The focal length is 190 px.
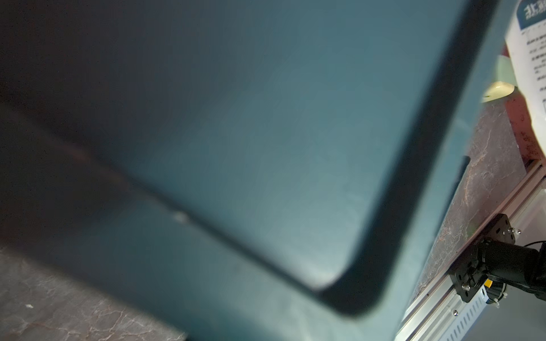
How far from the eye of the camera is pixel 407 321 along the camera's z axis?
1.086 feet

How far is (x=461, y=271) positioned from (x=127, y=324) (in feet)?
1.808

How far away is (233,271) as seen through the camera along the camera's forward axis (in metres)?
0.079

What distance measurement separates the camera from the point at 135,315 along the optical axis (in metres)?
0.210

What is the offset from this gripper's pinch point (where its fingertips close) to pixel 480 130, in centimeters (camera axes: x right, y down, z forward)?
(46.3, -13.0, 32.5)

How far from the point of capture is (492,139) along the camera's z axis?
0.433 m

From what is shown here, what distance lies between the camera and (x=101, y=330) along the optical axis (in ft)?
0.658

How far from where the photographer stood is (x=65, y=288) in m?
0.192

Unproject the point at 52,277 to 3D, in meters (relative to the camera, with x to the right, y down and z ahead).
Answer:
(-0.217, 0.101, 0.189)

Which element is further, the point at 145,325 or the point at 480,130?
the point at 480,130

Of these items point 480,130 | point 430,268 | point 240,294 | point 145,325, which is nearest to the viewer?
point 240,294

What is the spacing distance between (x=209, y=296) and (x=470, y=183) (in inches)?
21.73

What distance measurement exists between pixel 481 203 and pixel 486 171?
0.069 metres

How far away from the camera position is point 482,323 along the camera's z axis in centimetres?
38.4

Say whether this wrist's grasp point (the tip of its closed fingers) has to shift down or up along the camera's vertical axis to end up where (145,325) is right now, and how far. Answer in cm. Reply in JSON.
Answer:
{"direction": "down", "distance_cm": 11.3}

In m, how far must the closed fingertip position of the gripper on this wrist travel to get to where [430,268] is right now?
0.413

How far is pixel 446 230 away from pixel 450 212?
0.035 metres

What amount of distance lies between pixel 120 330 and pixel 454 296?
54.9 cm

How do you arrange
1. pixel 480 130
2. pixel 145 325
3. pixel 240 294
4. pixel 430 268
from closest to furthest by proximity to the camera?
pixel 240 294, pixel 145 325, pixel 430 268, pixel 480 130

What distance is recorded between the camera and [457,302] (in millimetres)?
367

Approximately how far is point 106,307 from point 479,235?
649 millimetres

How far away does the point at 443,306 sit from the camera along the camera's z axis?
358 mm

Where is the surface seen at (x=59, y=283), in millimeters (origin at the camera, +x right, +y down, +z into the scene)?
(-212, 107, 191)

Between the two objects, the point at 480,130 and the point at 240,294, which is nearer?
the point at 240,294

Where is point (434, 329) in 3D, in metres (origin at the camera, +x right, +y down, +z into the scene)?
(0.295, 0.271, 0.344)
